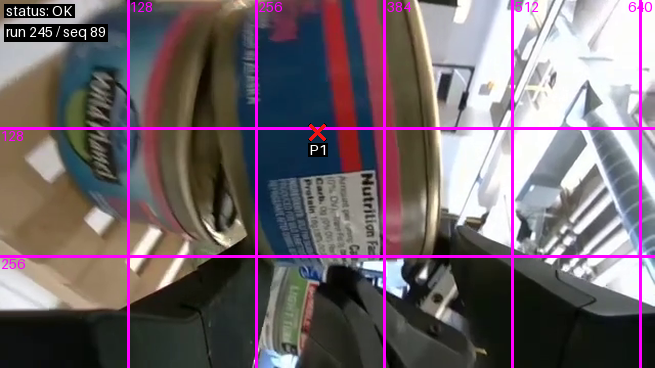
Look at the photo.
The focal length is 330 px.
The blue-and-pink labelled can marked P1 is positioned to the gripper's left.
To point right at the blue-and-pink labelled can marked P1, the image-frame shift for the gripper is up.
